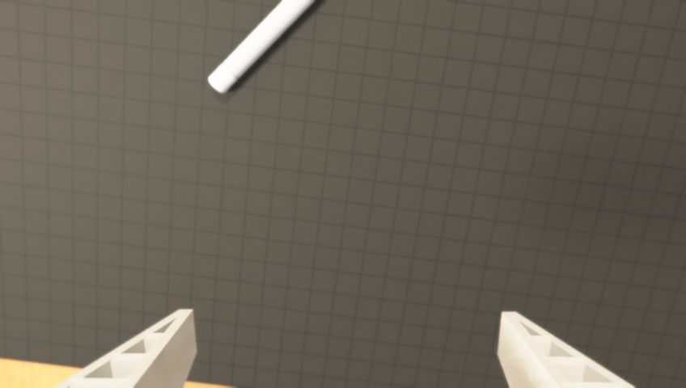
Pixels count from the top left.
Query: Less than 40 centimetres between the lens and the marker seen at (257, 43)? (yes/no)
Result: Yes
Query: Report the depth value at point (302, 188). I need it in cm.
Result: The depth is 35.6 centimetres.
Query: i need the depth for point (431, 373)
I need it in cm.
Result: It's about 39.0 centimetres away.
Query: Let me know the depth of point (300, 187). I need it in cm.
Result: Estimated at 35.6 centimetres.
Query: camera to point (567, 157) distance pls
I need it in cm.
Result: Looks like 34.7 centimetres.
